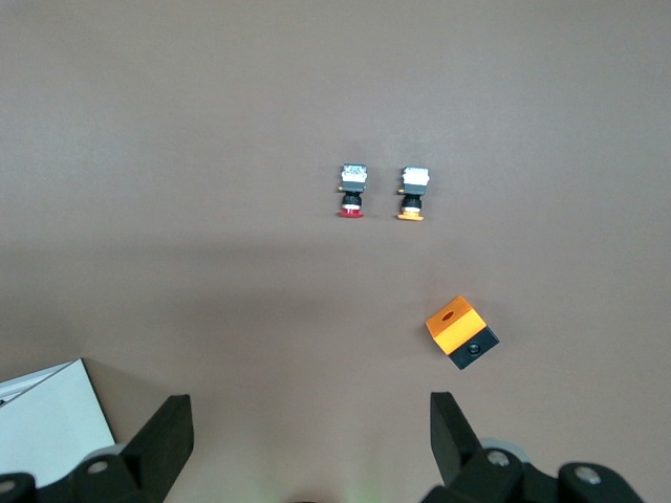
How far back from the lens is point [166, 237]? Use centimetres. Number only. 65
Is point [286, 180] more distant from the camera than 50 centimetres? yes
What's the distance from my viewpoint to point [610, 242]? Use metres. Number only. 0.62
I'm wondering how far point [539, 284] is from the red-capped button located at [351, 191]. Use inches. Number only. 13
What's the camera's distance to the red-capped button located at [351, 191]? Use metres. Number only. 0.61
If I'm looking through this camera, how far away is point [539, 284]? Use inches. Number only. 25
